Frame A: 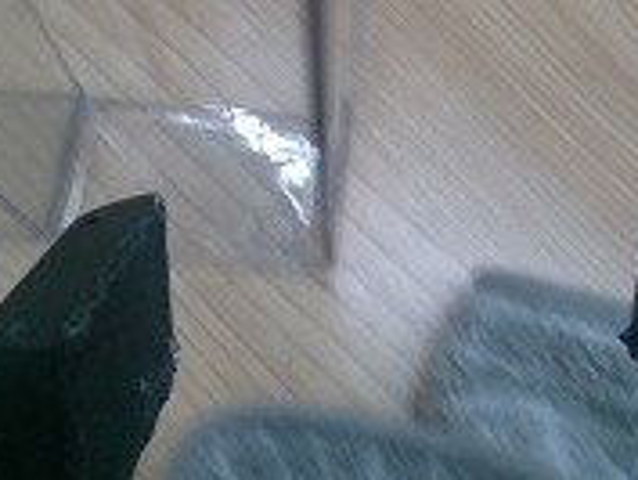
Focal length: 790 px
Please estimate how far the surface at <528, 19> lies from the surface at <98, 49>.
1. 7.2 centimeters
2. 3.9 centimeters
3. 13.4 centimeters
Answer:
3. 13.4 centimeters
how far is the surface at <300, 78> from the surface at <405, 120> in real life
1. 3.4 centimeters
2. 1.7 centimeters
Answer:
1. 3.4 centimeters
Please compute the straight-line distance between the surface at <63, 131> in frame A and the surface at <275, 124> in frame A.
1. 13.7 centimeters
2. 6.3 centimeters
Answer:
2. 6.3 centimeters
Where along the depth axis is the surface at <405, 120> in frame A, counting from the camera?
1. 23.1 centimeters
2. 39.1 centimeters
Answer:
1. 23.1 centimeters
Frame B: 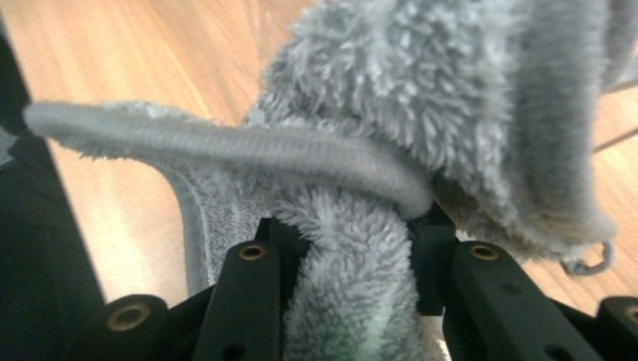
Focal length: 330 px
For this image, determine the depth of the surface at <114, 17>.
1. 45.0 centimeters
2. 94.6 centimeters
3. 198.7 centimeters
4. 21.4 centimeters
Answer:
4. 21.4 centimeters
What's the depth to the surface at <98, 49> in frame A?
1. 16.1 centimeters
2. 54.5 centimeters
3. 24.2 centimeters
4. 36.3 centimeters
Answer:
3. 24.2 centimeters
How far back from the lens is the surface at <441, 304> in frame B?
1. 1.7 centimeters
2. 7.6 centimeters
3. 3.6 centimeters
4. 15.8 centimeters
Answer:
2. 7.6 centimeters
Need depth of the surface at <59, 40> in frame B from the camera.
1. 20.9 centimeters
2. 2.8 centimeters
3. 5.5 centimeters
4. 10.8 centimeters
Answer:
1. 20.9 centimeters
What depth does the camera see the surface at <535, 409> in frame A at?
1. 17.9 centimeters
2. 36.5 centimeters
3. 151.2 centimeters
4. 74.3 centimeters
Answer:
1. 17.9 centimeters
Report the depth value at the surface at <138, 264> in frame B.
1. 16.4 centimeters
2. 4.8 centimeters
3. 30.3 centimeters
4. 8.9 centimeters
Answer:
1. 16.4 centimeters
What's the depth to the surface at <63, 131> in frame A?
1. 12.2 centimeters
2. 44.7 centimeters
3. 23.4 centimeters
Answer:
3. 23.4 centimeters
